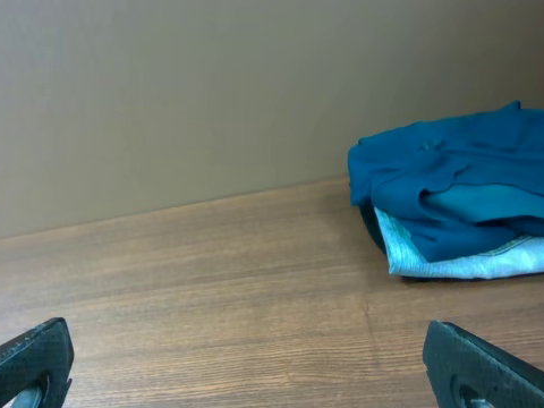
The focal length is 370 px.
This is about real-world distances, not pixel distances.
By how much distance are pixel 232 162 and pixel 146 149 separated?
0.141 metres

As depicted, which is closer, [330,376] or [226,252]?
[330,376]

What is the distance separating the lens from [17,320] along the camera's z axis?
1.421ft

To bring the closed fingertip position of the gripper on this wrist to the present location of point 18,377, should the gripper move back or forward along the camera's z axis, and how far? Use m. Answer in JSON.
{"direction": "back", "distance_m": 0.024}

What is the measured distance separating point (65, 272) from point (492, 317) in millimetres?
522

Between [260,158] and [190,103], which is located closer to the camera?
[190,103]

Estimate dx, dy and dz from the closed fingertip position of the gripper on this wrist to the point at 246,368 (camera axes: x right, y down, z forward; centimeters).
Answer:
(-1.8, 10.8, 22.1)

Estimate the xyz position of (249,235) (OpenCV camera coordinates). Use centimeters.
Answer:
(-3.1, 4.3, 51.2)

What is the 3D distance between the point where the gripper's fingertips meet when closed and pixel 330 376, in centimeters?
23.1

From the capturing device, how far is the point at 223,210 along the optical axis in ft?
1.954

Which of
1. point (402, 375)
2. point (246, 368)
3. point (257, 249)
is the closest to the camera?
point (402, 375)

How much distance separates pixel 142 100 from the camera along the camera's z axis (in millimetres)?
547

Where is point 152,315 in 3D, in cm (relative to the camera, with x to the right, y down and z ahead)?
(-13.2, 12.3, 39.9)

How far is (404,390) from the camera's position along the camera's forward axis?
0.274 m

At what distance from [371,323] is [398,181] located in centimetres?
15.8

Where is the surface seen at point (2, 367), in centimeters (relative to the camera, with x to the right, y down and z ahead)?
(-5.1, 3.1, 6.6)

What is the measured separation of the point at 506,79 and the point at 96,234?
2.238 ft

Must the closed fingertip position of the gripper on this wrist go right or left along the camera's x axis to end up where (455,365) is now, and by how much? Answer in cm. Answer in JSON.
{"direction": "right", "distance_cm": 4.6}

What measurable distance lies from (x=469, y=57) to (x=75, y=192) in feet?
2.159

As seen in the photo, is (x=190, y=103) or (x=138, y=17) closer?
(x=138, y=17)

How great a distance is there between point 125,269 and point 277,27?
15.36 inches

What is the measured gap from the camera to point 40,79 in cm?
52.5

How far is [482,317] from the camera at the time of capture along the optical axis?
31.9cm

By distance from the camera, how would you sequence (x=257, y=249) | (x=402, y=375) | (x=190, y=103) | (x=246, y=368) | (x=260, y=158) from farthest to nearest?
(x=260, y=158) → (x=190, y=103) → (x=257, y=249) → (x=246, y=368) → (x=402, y=375)

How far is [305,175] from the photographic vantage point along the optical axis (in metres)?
0.623

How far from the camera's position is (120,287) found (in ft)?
1.499

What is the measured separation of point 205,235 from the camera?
21.06 inches
